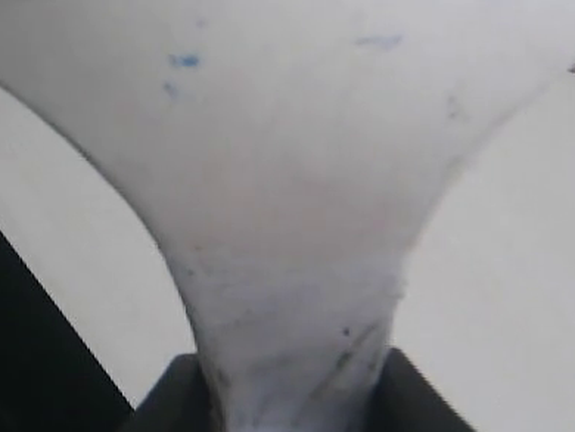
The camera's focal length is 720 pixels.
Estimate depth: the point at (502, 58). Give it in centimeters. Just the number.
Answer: 8.5
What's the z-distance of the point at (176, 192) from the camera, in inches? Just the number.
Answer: 3.4
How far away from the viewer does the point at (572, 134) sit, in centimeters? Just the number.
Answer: 22.9
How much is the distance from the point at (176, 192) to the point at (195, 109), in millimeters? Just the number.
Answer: 10
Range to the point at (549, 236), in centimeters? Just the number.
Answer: 23.8
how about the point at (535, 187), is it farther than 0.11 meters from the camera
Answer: Yes.
